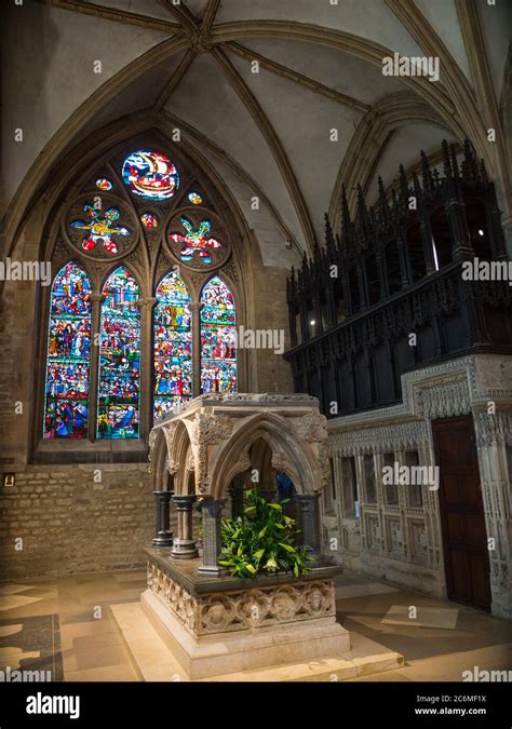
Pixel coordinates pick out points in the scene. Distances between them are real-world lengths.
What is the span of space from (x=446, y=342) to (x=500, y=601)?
10.9ft

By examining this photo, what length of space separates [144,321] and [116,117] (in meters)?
4.70

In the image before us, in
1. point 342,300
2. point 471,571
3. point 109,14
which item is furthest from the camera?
point 342,300

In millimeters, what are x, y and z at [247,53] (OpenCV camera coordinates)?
(-161, -6190, 10383)

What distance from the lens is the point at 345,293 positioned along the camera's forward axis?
9906mm

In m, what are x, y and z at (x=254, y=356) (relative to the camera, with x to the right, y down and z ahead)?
(-0.04, -0.17, 12.04)

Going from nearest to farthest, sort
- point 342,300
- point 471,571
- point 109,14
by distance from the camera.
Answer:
point 471,571 → point 109,14 → point 342,300

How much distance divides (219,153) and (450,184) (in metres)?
7.08

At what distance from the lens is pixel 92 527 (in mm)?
10008

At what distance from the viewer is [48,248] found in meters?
11.2

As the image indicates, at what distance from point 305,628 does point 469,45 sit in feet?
26.0

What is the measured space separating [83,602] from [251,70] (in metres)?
10.3

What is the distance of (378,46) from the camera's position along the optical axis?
8.64 m

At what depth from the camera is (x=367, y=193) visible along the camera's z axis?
460 inches

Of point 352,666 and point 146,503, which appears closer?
point 352,666

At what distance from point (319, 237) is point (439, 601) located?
27.3 feet

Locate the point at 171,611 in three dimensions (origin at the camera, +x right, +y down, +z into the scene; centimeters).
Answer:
(-88, 257, 543)

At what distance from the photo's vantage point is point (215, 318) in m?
12.4

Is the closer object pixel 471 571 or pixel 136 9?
pixel 471 571

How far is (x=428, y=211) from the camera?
7.90 metres

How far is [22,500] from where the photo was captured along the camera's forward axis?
9.62m

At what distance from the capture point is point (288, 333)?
12.4 meters

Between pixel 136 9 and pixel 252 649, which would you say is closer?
pixel 252 649
